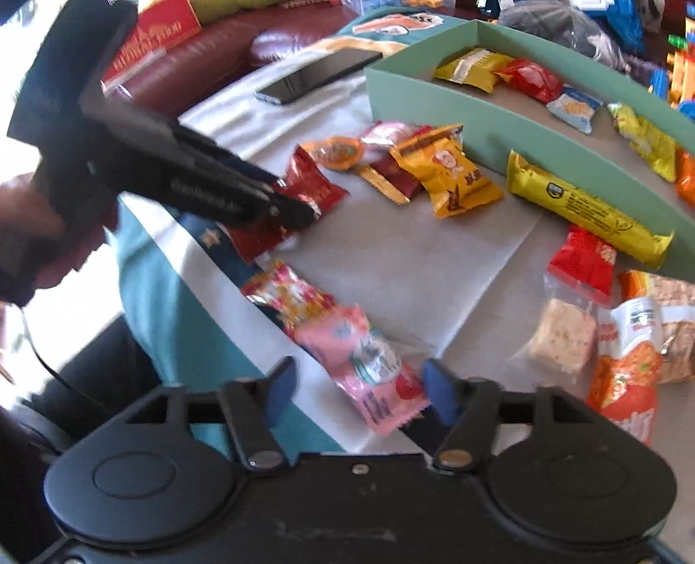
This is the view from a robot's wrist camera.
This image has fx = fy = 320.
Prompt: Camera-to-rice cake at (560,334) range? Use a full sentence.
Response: In this image, the depth of the rice cake at (560,334) is roughly 0.152 metres.

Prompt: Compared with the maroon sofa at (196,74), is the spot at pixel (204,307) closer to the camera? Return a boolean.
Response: true

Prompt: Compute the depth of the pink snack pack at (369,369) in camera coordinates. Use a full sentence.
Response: Seen from the camera, the pink snack pack at (369,369) lies at a depth of 0.151 metres.

